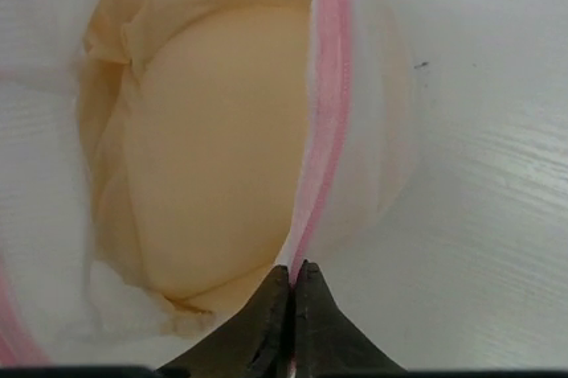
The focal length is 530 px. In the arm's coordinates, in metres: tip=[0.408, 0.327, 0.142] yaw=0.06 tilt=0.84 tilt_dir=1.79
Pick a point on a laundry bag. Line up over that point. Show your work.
Laundry bag: pixel (151, 85)
Where the gripper would land: (342, 239)
Offset right in the picture ≈ -0.077 m
Offset up in the picture ≈ 0.069 m
Picture right, in the arm's axes = (cos(yaw), sin(yaw)) = (cos(0.06), sin(0.06)) = (0.998, 0.060)
Picture up, in the arm's axes = (-sin(yaw), cos(yaw)) = (-0.060, 0.998)
Move = offset right × picture right + offset up × picture up = -0.077 × (0.998, 0.060) + 0.069 × (-0.060, 0.998) = (-0.081, 0.064) m
Target = tip + move = (0.408, 0.327) + (-0.081, 0.064) = (0.327, 0.391) m
Length of the move = √((-0.081)² + 0.064²) = 0.103 m
Lined up already (within 0.02 m)? 0.103 ≥ 0.02, so no
